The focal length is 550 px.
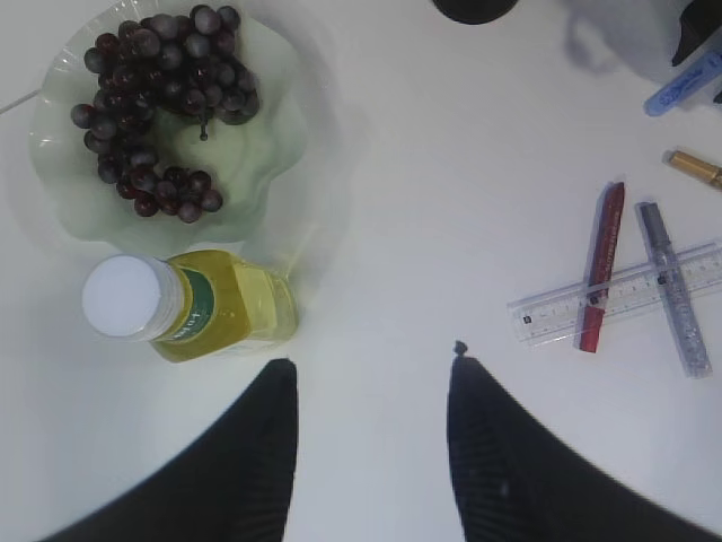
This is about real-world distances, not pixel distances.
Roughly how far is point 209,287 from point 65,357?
24.1 centimetres

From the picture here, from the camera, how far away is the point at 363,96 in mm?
471

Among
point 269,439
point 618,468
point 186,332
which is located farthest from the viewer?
point 618,468

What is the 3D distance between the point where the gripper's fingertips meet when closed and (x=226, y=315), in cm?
20.9

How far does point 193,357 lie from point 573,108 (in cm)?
34.4

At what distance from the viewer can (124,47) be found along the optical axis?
0.403m

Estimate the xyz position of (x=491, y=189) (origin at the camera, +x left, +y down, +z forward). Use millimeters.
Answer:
(-104, -51, 446)

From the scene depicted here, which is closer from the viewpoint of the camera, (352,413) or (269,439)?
(269,439)

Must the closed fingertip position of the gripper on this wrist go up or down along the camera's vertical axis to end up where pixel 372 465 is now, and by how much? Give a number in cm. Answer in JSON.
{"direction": "down", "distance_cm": 13.1}

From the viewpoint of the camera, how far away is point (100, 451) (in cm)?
45.3

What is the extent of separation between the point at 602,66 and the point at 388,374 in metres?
0.300

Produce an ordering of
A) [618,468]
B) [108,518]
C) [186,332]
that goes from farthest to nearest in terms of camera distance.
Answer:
[618,468] → [186,332] → [108,518]

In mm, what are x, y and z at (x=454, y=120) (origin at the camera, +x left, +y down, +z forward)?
(-76, -109, 458)

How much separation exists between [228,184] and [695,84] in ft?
1.248

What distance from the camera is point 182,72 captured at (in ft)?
1.372

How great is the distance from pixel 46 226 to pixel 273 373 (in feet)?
1.506

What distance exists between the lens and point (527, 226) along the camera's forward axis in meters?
0.438

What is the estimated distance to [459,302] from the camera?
1.430ft

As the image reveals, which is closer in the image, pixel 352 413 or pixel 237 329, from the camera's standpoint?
pixel 237 329

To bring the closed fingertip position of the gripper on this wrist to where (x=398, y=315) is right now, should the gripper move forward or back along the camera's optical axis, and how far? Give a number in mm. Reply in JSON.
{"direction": "forward", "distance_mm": 319}

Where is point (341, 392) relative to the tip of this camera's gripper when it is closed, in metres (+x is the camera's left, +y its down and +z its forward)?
(0.019, 0.078, 0.316)

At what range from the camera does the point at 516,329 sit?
0.427 meters

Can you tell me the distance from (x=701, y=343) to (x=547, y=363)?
107mm

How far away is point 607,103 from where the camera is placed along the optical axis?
445 millimetres

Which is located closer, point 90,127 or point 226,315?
point 226,315

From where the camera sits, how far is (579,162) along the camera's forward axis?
441 mm

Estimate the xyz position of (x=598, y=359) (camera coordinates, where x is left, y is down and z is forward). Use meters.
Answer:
(-0.176, 0.080, 0.417)
